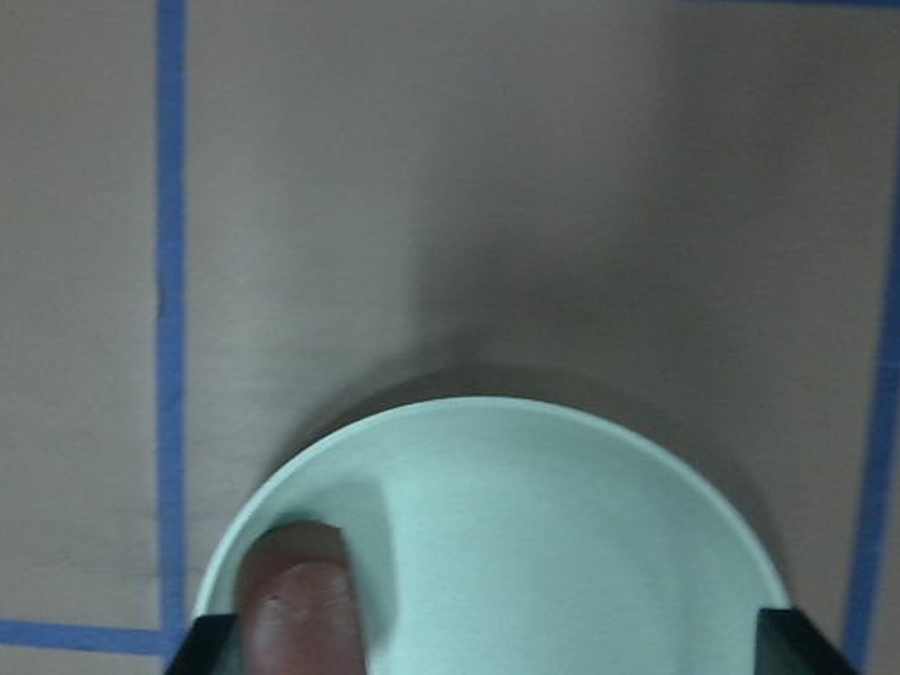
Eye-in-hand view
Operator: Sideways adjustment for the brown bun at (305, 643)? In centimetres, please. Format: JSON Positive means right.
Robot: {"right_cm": -5.0}
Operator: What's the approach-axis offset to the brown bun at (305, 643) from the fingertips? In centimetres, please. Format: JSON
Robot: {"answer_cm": 9.3}
